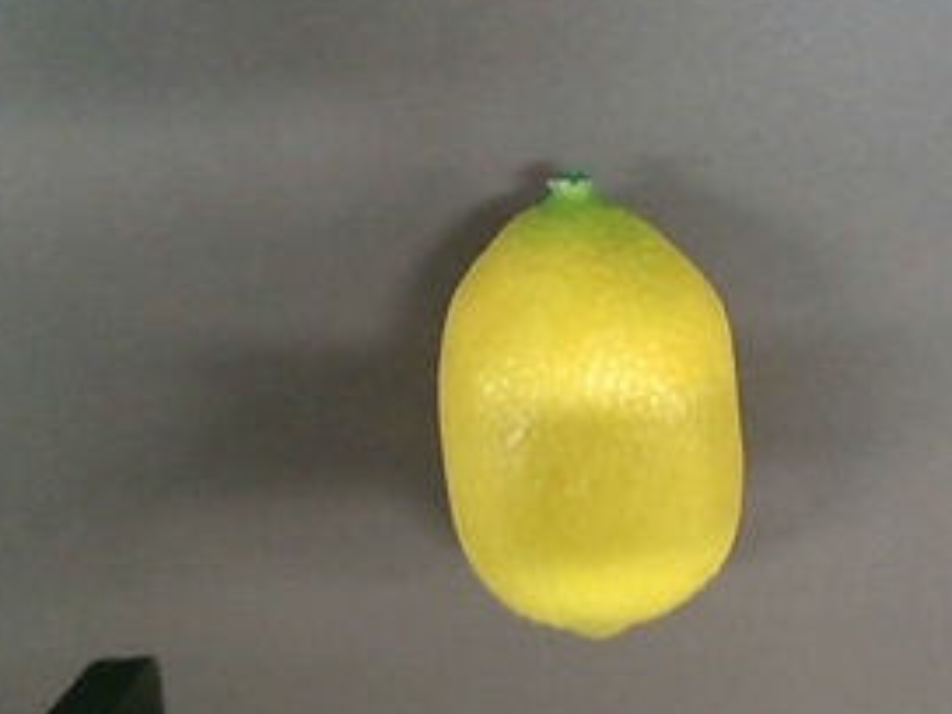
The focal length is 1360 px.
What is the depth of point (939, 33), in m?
0.284
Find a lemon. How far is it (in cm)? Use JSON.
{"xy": [589, 390], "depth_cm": 23.8}
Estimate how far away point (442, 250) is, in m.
0.292
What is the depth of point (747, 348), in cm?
29.9
